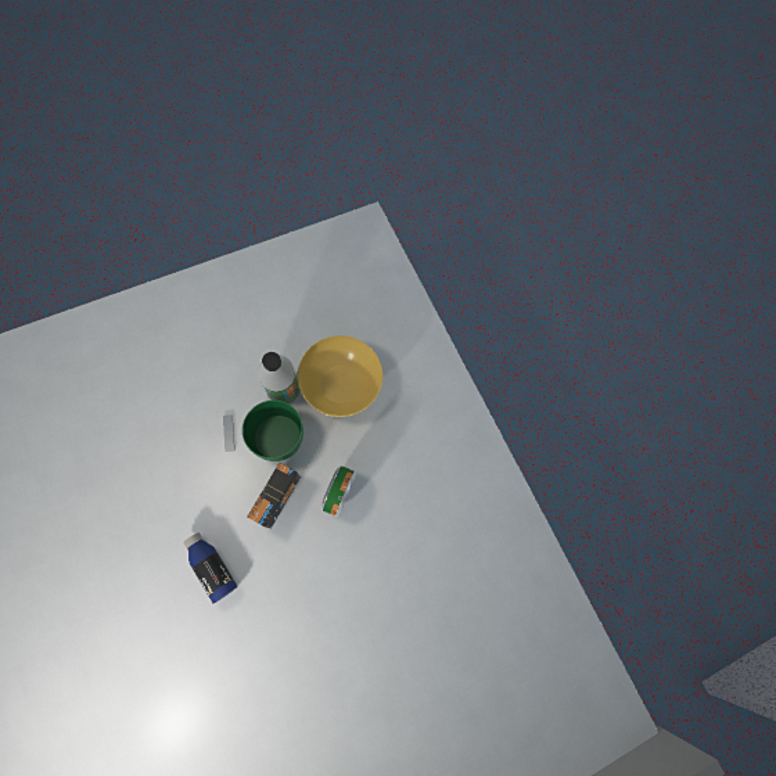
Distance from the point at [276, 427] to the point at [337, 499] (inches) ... 7.9
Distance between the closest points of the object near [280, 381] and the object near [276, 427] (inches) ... 0.4
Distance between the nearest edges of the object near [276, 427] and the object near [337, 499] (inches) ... 3.1
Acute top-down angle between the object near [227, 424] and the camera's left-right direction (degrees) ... 82
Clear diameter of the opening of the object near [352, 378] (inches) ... 6.1
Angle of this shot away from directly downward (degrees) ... 18
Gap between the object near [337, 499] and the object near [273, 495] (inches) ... 2.3
